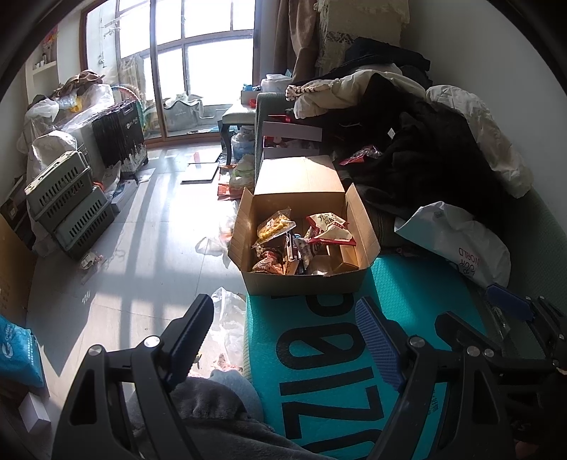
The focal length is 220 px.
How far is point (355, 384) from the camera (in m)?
0.308
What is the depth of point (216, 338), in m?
0.575
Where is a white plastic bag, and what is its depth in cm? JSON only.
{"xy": [227, 328], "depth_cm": 58.0}
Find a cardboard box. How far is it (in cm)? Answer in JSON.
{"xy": [304, 184], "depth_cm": 55.2}
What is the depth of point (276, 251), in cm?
46.5
